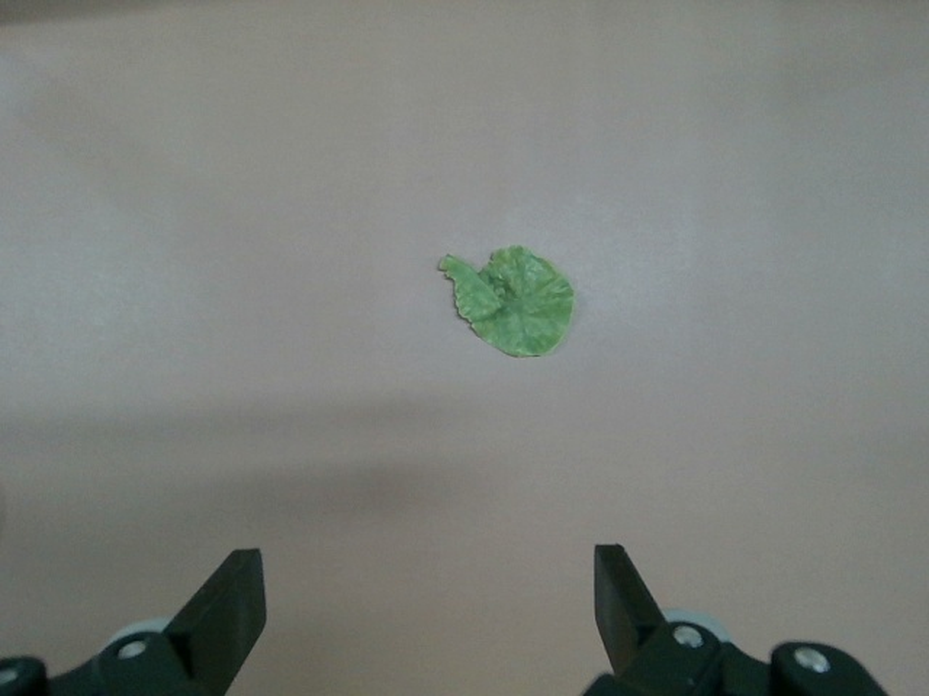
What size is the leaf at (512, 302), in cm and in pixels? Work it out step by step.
Real size: about 12.0 cm
Edge pixels: (458, 310), (574, 294)
Apparent size = sqrt((574 - 458)^2 + (310 - 294)^2) = 117 px
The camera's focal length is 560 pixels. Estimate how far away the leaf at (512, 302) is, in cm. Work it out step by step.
Depth = focal length * real size / apparent size = 560 * 12.0 / 117 = 57.4 cm
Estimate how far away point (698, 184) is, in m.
0.579
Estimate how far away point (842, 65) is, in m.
0.573
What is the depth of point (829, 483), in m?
0.591
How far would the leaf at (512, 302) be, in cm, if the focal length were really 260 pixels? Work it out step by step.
Depth = focal length * real size / apparent size = 260 * 12.0 / 117 = 26.7 cm
